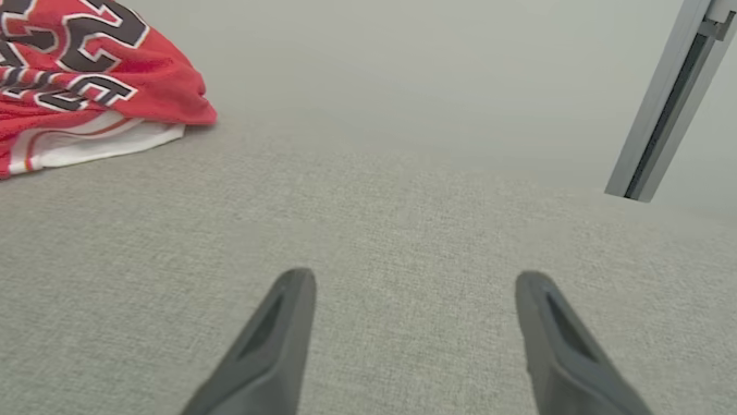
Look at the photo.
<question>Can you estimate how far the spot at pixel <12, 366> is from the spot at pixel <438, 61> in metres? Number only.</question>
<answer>0.596</answer>
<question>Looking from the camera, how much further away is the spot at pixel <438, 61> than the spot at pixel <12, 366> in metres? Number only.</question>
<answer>0.491</answer>
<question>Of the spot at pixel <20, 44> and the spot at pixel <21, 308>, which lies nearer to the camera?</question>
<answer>spot at pixel <21, 308></answer>
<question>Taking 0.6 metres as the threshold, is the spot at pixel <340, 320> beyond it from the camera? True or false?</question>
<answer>False.</answer>
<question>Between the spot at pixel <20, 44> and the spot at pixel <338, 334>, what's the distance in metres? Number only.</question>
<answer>0.293</answer>
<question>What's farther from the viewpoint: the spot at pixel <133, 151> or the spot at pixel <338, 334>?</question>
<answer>spot at pixel <133, 151></answer>
